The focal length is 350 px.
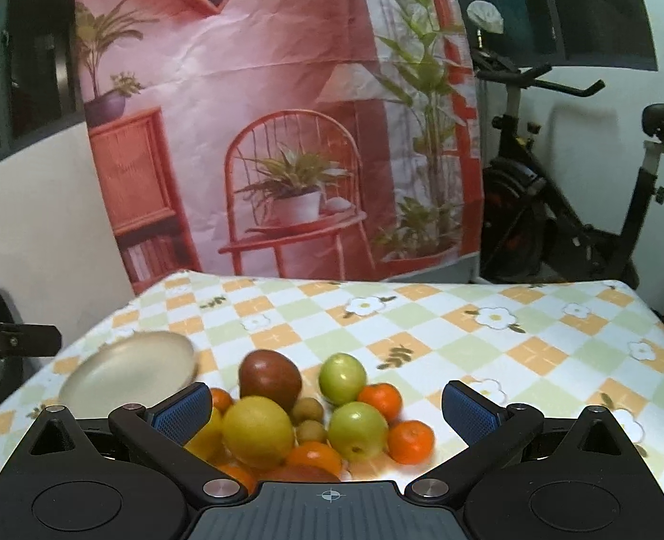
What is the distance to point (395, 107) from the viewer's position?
3.427 ft

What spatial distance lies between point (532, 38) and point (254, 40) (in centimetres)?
136.4

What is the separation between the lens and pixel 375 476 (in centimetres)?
23.8

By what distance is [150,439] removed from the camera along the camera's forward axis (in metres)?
0.069

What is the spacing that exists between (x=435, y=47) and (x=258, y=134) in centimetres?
69.5

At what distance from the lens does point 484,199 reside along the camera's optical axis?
1.334 metres

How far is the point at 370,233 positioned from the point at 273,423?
94.4 cm

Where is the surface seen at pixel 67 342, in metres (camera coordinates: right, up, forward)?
(-1.060, -0.265, 1.110)

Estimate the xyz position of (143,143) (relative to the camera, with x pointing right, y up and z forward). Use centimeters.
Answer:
(-49.1, 34.3, 79.7)

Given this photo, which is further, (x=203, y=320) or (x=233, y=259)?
(x=233, y=259)

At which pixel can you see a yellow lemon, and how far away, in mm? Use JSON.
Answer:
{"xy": [258, 429], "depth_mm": 246}

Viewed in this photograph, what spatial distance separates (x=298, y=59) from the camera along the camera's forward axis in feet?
2.904

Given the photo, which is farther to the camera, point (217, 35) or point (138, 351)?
point (217, 35)

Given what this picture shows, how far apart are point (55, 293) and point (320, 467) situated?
1.326 meters

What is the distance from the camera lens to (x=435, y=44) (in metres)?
1.014

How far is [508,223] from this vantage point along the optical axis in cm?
126.7

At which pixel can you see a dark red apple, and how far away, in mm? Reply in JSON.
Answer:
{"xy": [269, 377], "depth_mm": 298}

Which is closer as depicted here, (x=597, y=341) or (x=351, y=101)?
(x=597, y=341)

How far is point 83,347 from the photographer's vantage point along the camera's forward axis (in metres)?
0.484
